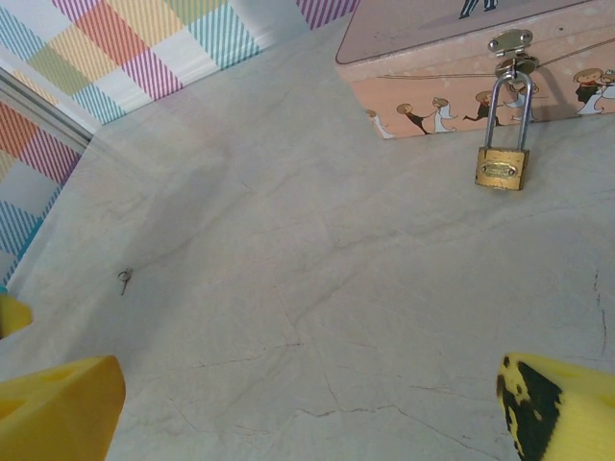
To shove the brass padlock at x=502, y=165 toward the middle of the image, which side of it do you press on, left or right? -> right
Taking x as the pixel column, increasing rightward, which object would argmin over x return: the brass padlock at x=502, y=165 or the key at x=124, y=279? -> the key
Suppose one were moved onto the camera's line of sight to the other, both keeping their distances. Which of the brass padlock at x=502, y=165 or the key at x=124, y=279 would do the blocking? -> the brass padlock
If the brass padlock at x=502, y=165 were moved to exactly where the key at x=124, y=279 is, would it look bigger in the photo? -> no
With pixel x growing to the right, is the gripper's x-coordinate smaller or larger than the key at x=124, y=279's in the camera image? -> larger
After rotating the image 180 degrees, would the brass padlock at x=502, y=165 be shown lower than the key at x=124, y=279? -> yes
